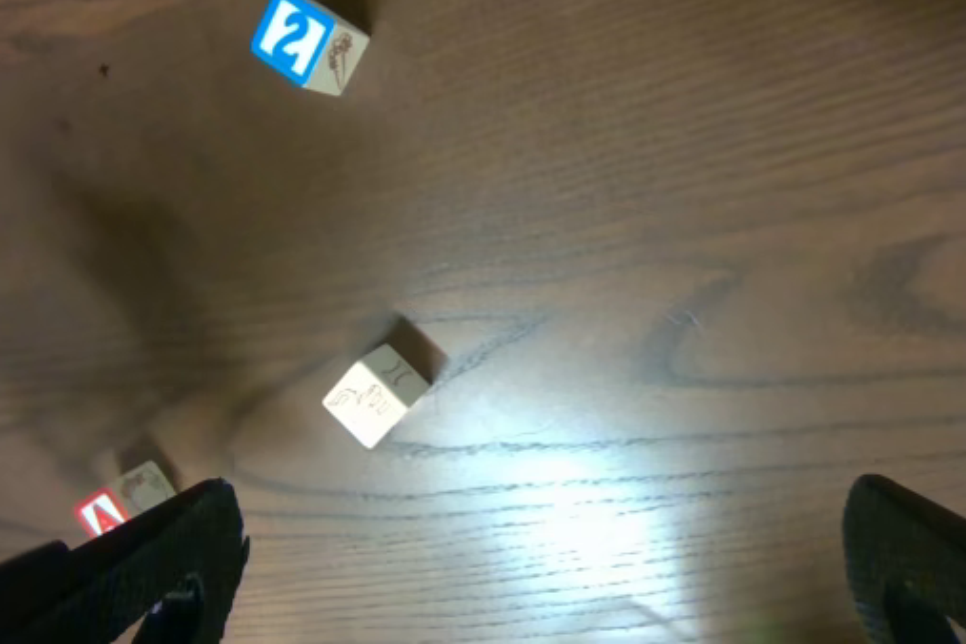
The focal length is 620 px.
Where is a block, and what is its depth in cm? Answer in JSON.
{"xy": [307, 42], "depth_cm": 24.6}
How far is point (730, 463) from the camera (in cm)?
27.1
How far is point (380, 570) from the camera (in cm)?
32.1
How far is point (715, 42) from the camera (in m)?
0.24
